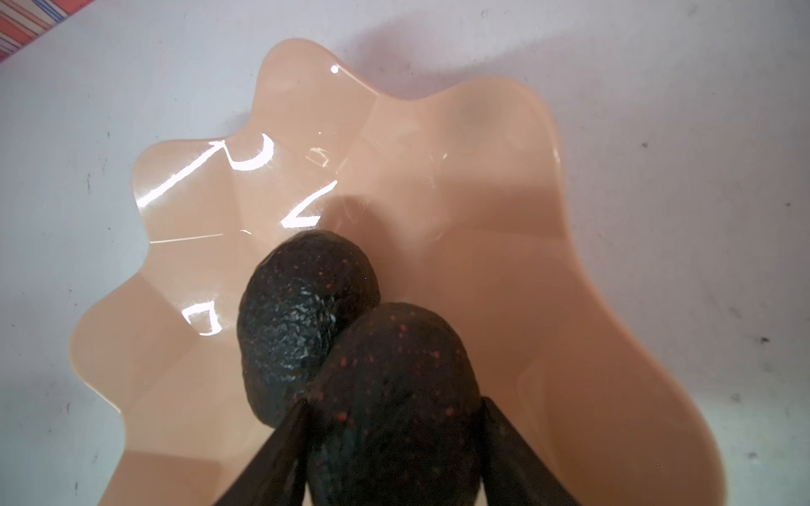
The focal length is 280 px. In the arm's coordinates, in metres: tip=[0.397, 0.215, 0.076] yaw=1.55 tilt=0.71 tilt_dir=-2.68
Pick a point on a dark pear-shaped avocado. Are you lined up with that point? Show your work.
Dark pear-shaped avocado: at (390, 350)
Where the gripper would land if lowered vertically: (386, 414)
Offset right in the picture: about 0.008 m
Offset up in the picture: about 0.022 m
Picture right, in the arm's axes = (cos(yaw), sin(yaw)) = (cos(1.55), sin(1.55)) = (0.021, 1.000)
Picture up, in the arm's axes = (-sin(yaw), cos(yaw)) = (-1.000, 0.021)
Move = offset right * picture right + offset up * picture up = 0.008 * (0.021, 1.000) + 0.022 * (-1.000, 0.021) = (-0.022, 0.008) m
Goal = tip + move = (0.397, 0.215) + (-0.022, 0.008) = (0.375, 0.223) m
Distance to move = sqrt((-0.022)^2 + 0.008^2) = 0.023 m
Lined up (within 0.02 m)? 0.023 >= 0.02, so no
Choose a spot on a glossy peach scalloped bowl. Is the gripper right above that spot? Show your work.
Glossy peach scalloped bowl: at (438, 197)
Where the gripper would land if lowered vertically: (386, 414)
Offset right in the picture: about 0.013 m
Offset up in the picture: about 0.077 m
Picture right, in the arm's axes = (cos(yaw), sin(yaw)) = (cos(1.55), sin(1.55)) = (0.021, 1.000)
Picture up, in the arm's axes = (-sin(yaw), cos(yaw)) = (-1.000, 0.021)
Move = offset right * picture right + offset up * picture up = 0.013 * (0.021, 1.000) + 0.077 * (-1.000, 0.021) = (-0.077, 0.015) m
Goal = tip + move = (0.397, 0.215) + (-0.077, 0.015) = (0.320, 0.230) m
Distance to move = sqrt((-0.077)^2 + 0.015^2) = 0.078 m
Lined up (within 0.02 m)? 0.078 >= 0.02, so no
